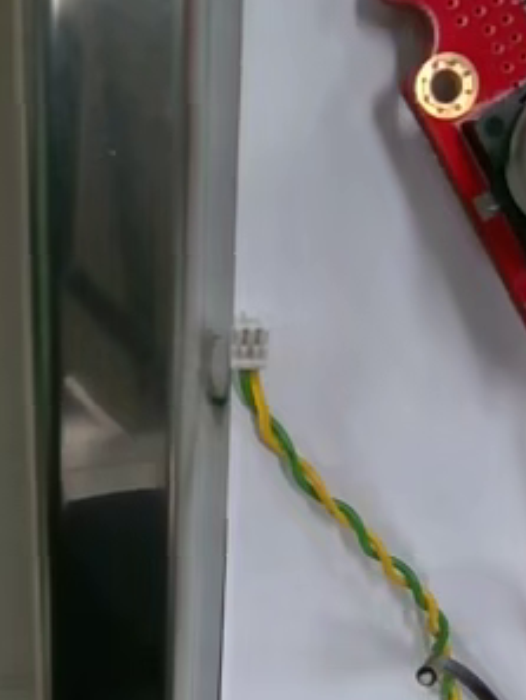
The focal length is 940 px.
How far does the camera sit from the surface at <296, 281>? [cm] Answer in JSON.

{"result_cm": 11.3}

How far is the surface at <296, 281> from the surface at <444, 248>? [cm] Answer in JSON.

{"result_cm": 1.8}

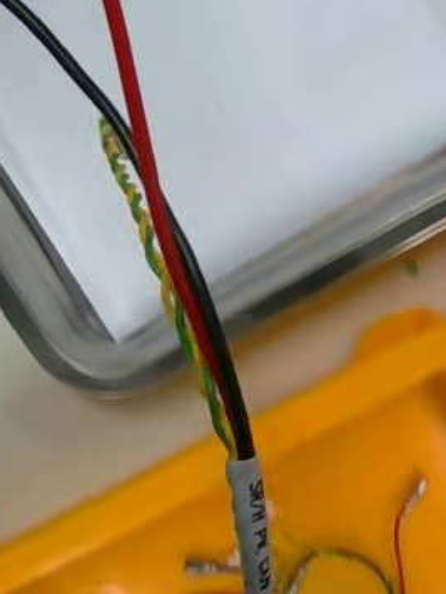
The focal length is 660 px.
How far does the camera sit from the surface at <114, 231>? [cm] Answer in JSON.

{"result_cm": 29.5}

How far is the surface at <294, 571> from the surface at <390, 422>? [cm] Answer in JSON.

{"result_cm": 9.0}

